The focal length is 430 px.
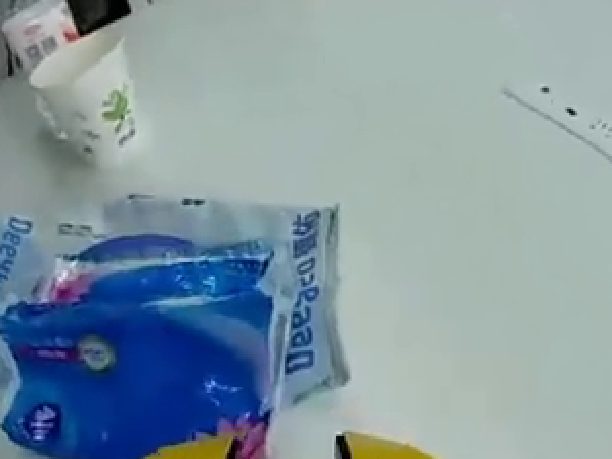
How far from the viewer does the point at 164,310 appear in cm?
16.4

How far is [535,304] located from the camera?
0.202 metres

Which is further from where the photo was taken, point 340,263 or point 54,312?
point 340,263

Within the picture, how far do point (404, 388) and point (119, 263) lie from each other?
15.6cm

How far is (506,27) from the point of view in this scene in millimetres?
425

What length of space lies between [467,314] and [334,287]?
73 mm

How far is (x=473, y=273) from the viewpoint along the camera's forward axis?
218mm

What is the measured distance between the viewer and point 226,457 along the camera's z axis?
0.296 feet

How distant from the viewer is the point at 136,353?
0.157m

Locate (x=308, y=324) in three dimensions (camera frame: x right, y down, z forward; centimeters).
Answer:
(0.1, 3.9, 17.7)

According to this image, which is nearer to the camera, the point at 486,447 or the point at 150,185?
the point at 486,447

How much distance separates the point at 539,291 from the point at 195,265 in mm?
177

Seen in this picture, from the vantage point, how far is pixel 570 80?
0.348m

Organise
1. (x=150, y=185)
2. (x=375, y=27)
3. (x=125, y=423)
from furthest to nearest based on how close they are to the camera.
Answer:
1. (x=375, y=27)
2. (x=150, y=185)
3. (x=125, y=423)

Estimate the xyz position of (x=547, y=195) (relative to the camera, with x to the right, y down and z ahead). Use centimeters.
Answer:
(15.8, -2.3, 25.2)

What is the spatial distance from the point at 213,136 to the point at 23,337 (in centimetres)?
19.8

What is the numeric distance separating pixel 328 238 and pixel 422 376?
80mm

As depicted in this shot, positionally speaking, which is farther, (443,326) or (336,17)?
(336,17)

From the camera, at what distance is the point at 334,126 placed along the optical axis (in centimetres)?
30.5

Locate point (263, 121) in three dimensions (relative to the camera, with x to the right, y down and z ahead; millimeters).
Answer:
(-31, -80, 314)

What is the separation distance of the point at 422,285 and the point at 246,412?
0.364ft

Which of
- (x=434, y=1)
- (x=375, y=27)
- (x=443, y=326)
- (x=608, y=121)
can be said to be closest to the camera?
(x=443, y=326)

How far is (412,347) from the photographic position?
194mm
